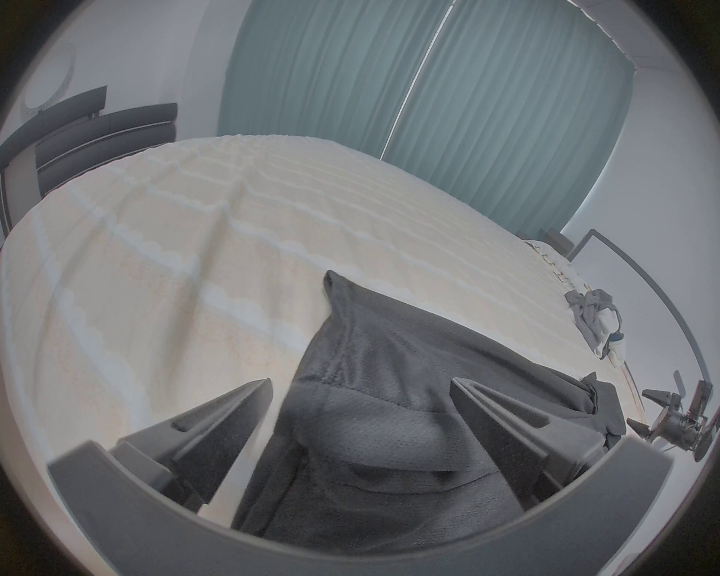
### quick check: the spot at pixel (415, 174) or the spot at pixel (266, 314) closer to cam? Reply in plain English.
The spot at pixel (266, 314) is nearer the lens.

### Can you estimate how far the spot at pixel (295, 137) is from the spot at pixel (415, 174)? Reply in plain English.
958 mm or so.

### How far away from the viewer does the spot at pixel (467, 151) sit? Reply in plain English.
1124 mm.

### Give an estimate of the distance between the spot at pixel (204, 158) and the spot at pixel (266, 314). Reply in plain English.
347 mm or so.

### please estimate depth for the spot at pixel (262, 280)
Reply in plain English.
130 mm, roughly.

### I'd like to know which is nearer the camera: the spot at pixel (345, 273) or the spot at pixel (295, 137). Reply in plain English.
Pretty sure it's the spot at pixel (345, 273).

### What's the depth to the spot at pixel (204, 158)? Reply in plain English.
243 mm.

